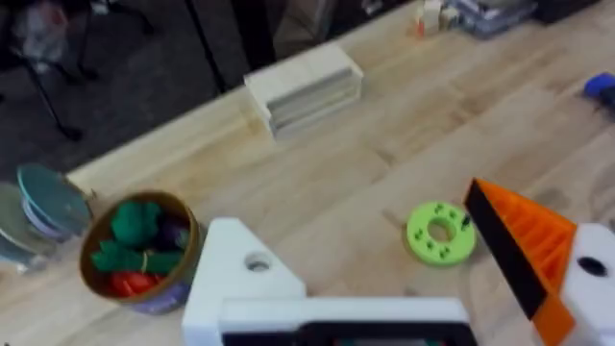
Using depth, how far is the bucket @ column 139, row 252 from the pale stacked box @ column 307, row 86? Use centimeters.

36.2 centimeters

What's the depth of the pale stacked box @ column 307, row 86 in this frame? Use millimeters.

595 millimeters

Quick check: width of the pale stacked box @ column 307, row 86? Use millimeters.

119 millimeters

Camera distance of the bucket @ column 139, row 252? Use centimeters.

43.6 centimeters

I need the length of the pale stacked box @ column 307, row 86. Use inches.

7.4 inches

